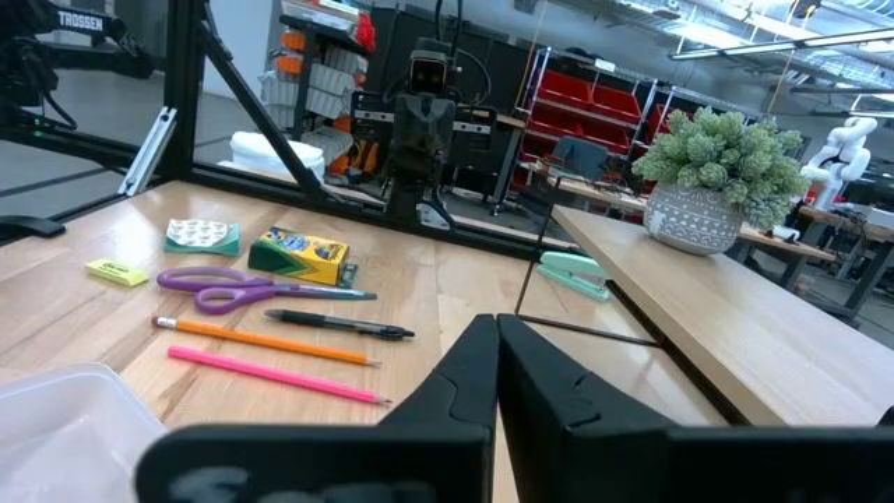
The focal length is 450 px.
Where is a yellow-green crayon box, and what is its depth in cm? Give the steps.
Location: (289, 253)
Endpoints: (251, 245), (345, 266)
Span in pixels = sqrt((345 - 251)**2 + (266 - 245)**2) = 96 px
True span ~ 10.3 cm
Depth = focal length * true span / span in pixels = 450 * 10.3 / 96 = 48.3 cm
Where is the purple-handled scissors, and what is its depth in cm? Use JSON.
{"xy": [238, 287], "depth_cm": 43.3}
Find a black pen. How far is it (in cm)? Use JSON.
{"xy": [389, 333], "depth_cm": 43.5}
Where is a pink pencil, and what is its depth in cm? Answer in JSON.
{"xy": [178, 351], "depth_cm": 33.8}
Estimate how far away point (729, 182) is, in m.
0.408
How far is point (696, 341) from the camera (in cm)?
24.4
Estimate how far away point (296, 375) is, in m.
0.347
